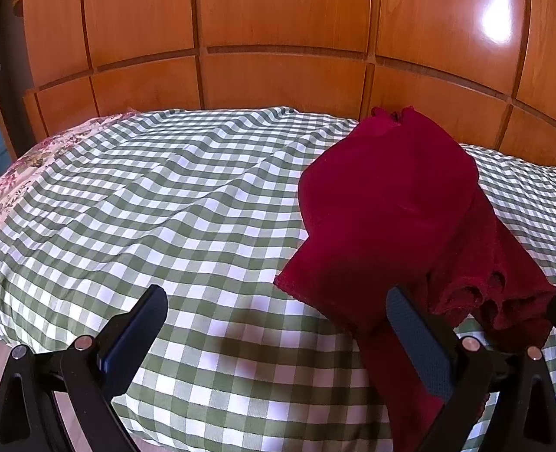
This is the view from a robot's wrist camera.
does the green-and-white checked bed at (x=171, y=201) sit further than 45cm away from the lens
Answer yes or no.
No.

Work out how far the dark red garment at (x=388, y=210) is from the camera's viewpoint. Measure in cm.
Roughly 26.3cm.

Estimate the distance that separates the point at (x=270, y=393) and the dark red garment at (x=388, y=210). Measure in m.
Roughly 0.207m.

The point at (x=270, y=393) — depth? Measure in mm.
Roughly 177mm.

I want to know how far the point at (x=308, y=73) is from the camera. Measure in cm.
Roughly 56.4cm.

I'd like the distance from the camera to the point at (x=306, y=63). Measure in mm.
Roughly 548mm.

